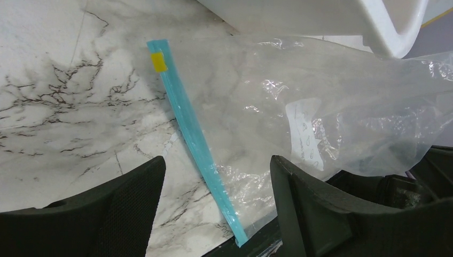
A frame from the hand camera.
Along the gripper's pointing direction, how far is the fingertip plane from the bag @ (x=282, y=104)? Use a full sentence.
The along-axis distance from the fingertips to the bag works out to 0.142 meters.

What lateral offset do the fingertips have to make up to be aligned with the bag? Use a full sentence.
Laterally, the bag lies away from the gripper tips by 0.080 meters to the right.

